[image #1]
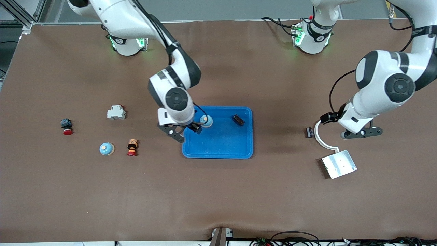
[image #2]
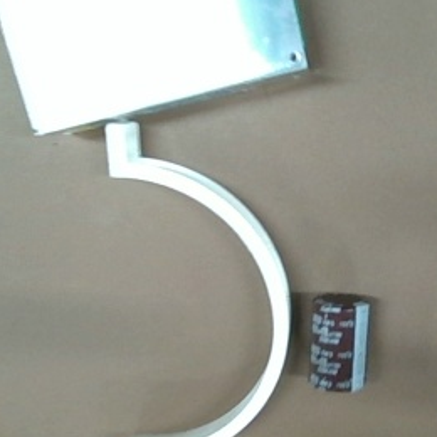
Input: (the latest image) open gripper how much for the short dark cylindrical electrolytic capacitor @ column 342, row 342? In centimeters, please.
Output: 3
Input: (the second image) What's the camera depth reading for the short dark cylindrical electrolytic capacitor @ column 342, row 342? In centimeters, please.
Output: 33
